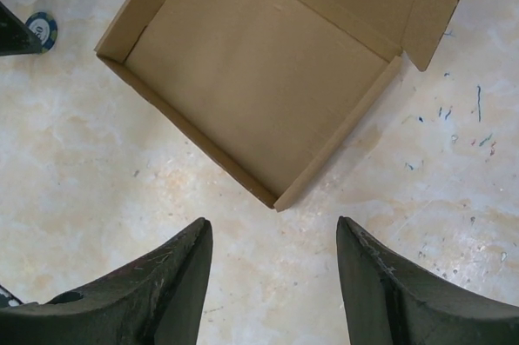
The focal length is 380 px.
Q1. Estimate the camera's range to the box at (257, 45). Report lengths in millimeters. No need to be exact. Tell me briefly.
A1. It's about 297 millimeters away.

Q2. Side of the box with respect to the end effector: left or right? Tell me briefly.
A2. Left, judging by the image.

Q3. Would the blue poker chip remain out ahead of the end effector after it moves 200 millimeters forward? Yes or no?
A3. Yes.

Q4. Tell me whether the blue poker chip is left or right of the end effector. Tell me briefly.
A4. Going by the photo, left.

